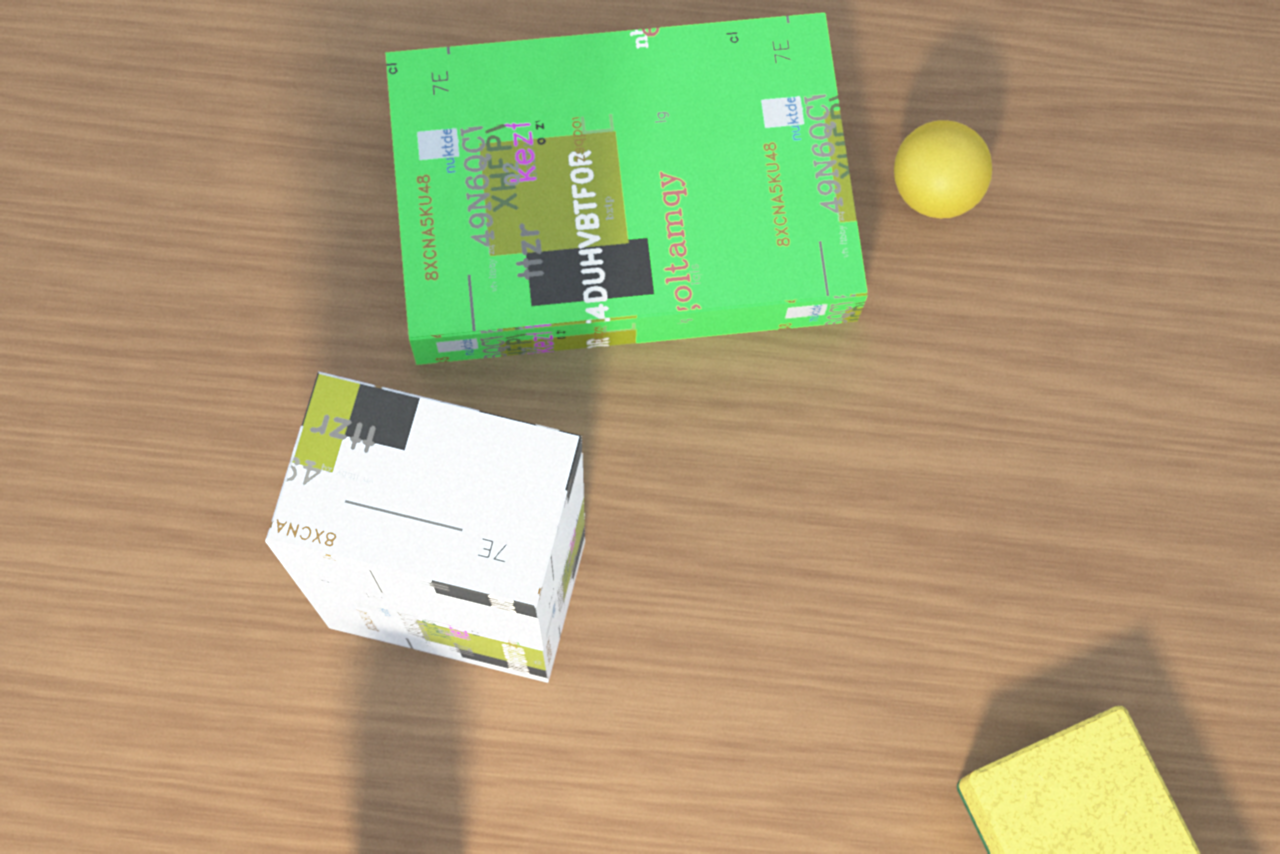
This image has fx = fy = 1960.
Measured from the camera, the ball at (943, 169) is 0.844 meters away.
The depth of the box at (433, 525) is 0.669 meters.
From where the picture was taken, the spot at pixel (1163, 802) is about 0.777 meters away.
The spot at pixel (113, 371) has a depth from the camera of 0.854 meters.
